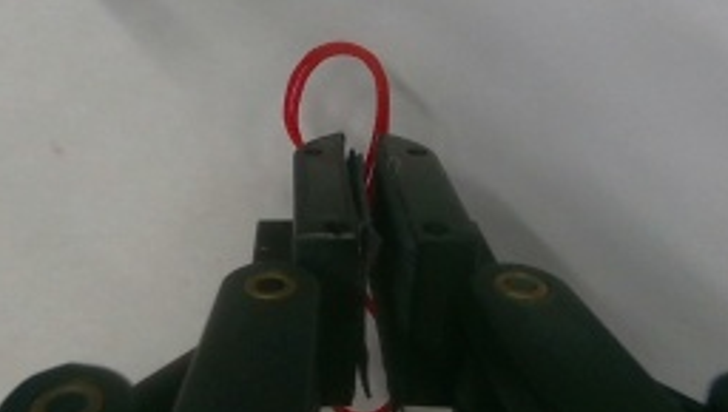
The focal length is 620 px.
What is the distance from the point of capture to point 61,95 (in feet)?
0.436

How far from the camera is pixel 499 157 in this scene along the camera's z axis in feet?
0.433

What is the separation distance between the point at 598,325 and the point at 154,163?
0.096 m

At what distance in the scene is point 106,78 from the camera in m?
0.134

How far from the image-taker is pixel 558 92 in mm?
135

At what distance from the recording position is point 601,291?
127 mm

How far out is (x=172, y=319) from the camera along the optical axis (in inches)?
4.88

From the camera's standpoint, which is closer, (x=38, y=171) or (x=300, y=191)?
(x=300, y=191)

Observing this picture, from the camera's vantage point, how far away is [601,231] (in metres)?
0.129

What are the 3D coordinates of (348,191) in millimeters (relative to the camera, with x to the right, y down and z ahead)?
(-2, -2, 88)

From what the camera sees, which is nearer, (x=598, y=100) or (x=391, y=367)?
(x=391, y=367)

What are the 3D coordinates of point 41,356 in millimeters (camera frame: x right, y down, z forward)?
(-66, 31, 122)

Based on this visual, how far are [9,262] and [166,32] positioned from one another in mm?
61

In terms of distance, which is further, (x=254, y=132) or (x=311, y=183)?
(x=254, y=132)

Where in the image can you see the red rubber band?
(339, 83)

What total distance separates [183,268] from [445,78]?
6.9 centimetres

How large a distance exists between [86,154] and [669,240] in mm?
122

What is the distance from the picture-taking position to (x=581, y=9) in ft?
0.456
